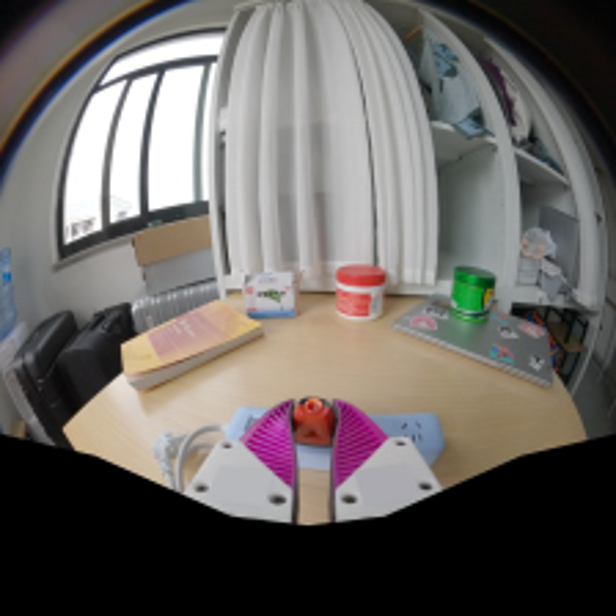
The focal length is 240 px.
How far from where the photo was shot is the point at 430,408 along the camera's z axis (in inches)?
8.99

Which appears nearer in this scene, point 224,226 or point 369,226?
point 369,226

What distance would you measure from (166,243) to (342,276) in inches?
25.76

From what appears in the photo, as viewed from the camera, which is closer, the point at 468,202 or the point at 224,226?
the point at 224,226

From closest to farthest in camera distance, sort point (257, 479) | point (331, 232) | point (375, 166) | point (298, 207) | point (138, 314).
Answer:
point (257, 479) → point (375, 166) → point (298, 207) → point (331, 232) → point (138, 314)

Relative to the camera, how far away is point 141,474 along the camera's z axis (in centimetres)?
14.3

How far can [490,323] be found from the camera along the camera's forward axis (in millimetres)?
357

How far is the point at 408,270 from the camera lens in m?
0.480

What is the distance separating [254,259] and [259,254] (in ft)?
0.058

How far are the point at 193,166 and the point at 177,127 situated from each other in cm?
29.7

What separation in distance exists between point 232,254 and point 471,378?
0.534m

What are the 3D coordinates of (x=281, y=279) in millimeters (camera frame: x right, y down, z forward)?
(-52, -55, 463)

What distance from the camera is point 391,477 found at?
0.069 meters

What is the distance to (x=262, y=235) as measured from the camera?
508 mm

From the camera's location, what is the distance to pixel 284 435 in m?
0.102

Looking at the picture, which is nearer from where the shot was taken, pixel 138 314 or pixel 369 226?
pixel 369 226

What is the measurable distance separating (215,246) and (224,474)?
0.634m

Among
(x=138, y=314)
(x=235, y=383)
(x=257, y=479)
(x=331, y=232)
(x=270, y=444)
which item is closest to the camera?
(x=257, y=479)

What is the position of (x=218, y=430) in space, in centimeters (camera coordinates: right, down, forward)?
(-8.5, 11.6, 19.4)

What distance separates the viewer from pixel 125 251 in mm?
837

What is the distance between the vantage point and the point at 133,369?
0.872ft

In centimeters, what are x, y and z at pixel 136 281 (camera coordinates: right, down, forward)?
(-80.3, -11.9, 90.3)

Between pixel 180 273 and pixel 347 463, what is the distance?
876 millimetres
